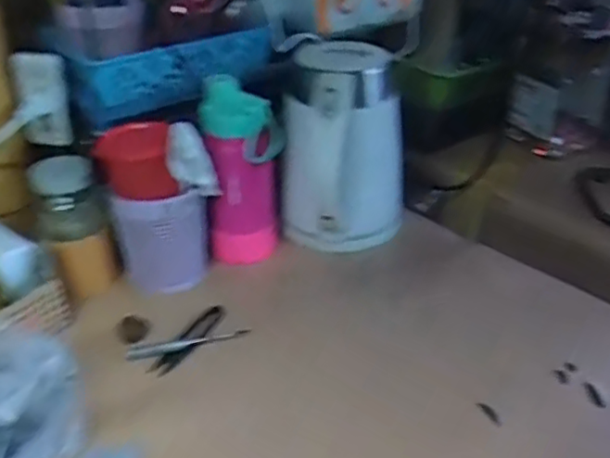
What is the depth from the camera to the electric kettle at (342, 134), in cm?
73.4
